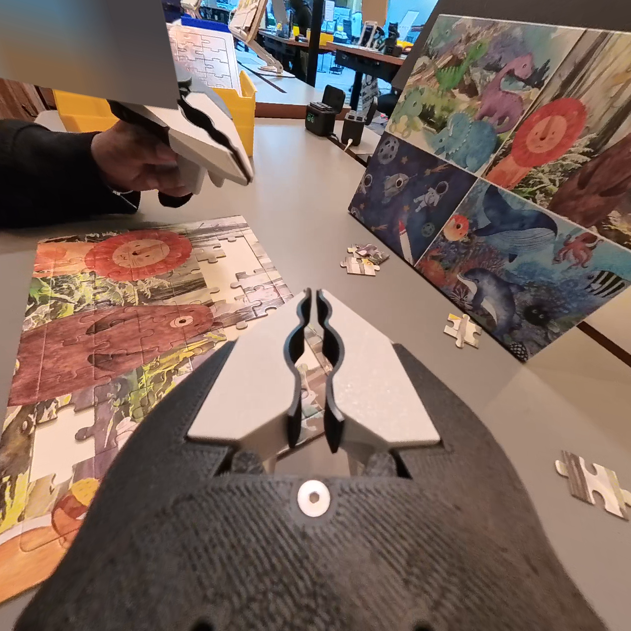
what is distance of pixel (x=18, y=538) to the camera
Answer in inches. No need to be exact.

5 in

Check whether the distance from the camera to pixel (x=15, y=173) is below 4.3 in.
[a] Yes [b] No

b

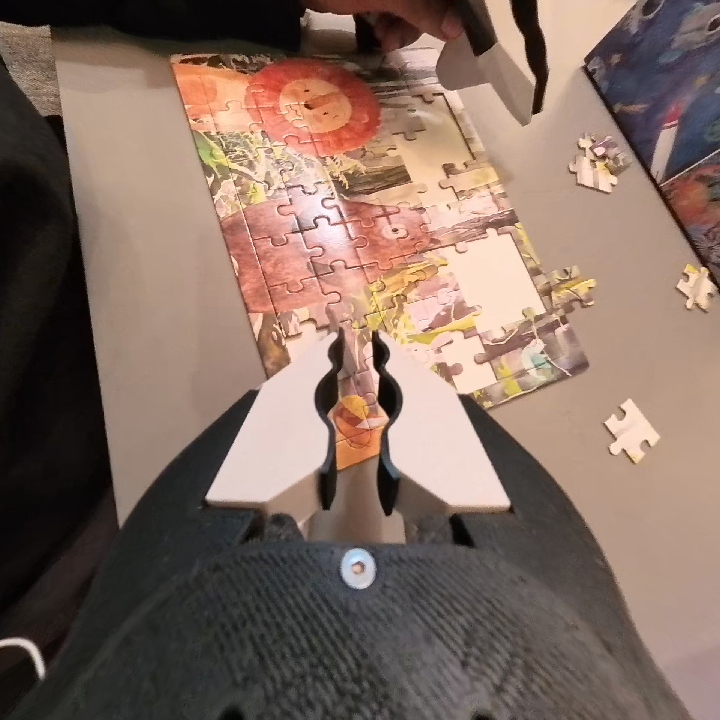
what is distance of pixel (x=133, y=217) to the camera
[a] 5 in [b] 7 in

b

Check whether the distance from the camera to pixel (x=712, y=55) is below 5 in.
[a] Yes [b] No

b

